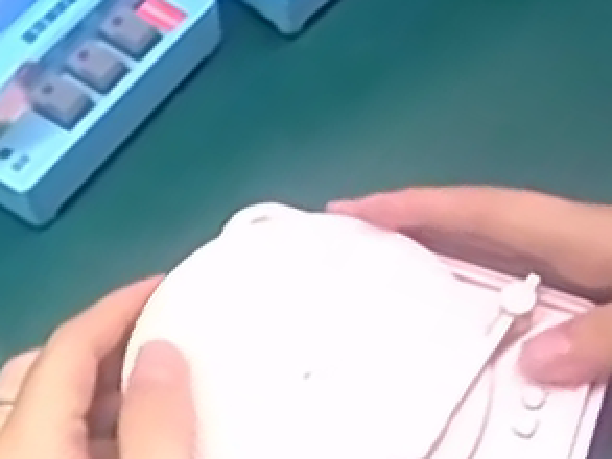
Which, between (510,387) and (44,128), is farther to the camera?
(44,128)

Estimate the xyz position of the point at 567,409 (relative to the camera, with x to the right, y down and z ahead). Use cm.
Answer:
(7.5, 5.2, 36.6)

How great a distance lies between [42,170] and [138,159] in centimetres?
4.3

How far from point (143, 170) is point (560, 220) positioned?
0.17 m

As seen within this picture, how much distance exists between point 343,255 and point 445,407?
0.196 feet

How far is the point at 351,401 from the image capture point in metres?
0.37

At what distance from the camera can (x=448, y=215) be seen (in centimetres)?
37.8

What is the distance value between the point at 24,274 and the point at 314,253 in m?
0.11

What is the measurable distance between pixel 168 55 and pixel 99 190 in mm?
53

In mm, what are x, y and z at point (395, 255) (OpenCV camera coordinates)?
(27, 8, 392)

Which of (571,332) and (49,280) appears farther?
(49,280)

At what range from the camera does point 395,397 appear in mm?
366

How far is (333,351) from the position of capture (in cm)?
37.8

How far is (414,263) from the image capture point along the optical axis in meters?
0.39

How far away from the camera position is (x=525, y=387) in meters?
0.37

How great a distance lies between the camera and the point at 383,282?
1.281ft

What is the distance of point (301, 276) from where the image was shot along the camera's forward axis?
39.1 centimetres

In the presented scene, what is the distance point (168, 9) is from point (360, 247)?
0.13 meters

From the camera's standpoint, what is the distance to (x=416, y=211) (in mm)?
383

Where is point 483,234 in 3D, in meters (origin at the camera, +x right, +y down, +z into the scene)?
(0.052, 0.002, 0.379)
